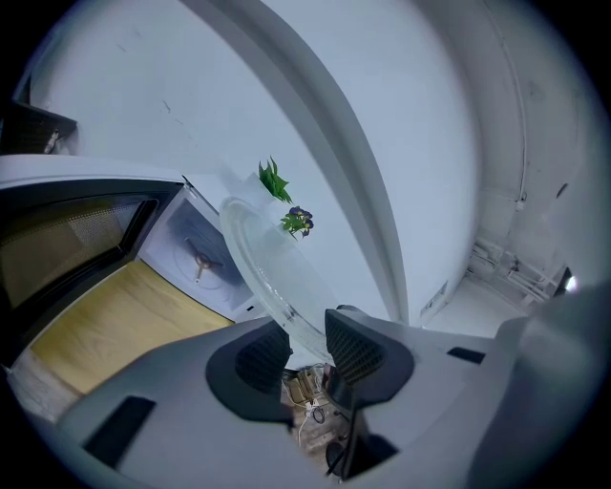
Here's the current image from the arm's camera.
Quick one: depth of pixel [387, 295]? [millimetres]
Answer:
~1220 millimetres
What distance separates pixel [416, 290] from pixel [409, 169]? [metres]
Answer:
~1.091 metres
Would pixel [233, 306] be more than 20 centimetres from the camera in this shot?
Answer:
yes
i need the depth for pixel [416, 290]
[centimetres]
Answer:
~109.3 centimetres
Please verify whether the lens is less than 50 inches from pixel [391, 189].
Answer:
yes
